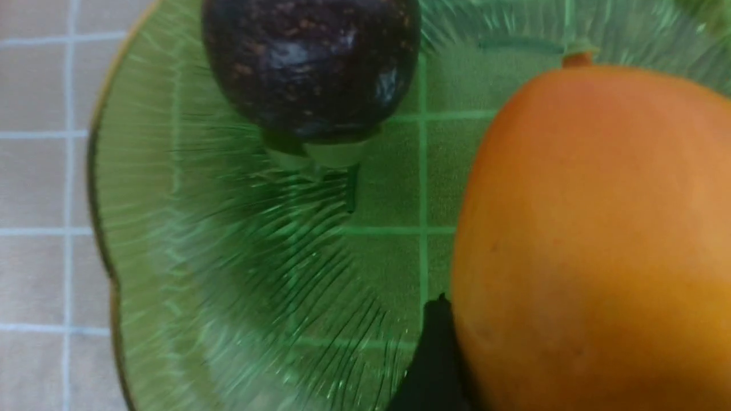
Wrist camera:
Input: how much further back is pixel (4, 100) compared to pixel (507, 275)
Output: ~14.3 centimetres
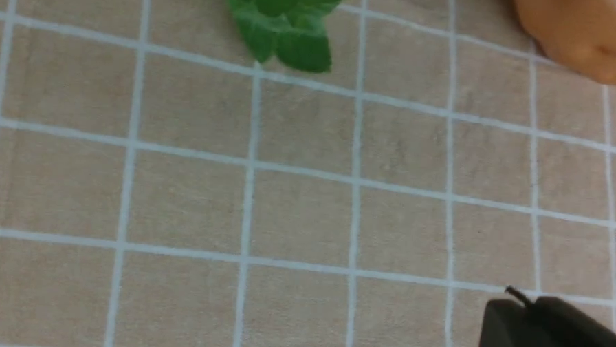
Input: how much further back is pixel (608, 13) compared to pixel (144, 160)
Output: ~4.0 centimetres
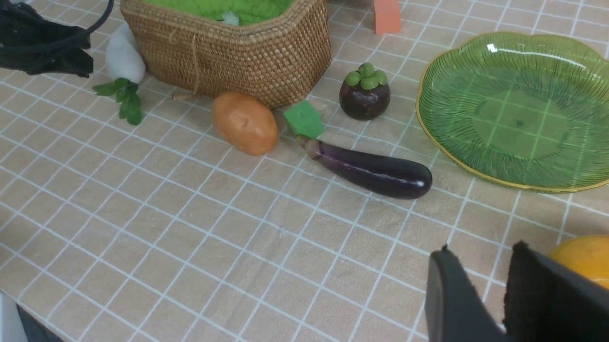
Input: how much further back is pixel (45, 92) compared to pixel (212, 279)
Output: ~21.8 centimetres
